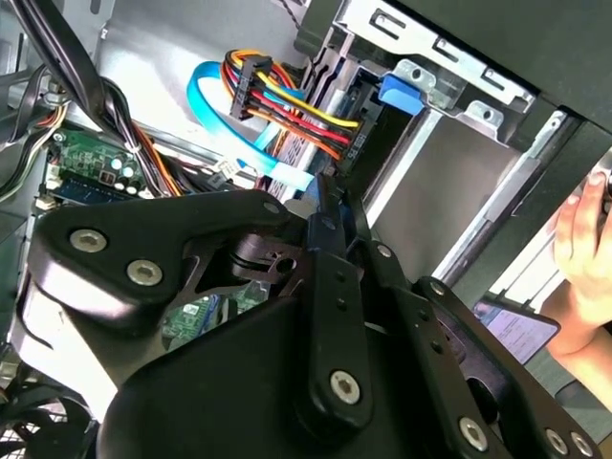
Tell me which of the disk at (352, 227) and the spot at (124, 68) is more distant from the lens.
The spot at (124, 68)
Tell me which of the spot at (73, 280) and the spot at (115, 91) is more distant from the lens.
The spot at (115, 91)
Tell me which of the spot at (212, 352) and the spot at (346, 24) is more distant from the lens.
The spot at (346, 24)
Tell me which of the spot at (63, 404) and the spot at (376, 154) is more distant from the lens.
The spot at (63, 404)
